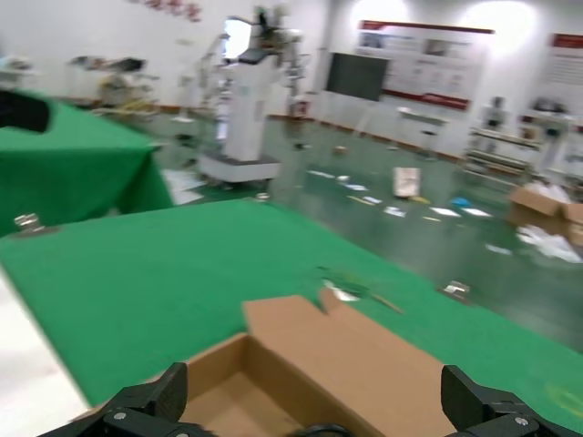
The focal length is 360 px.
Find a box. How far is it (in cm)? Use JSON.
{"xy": [533, 208], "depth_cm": 351.5}
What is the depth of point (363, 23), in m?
6.47
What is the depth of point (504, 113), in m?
5.56
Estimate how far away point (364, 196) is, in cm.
372.5
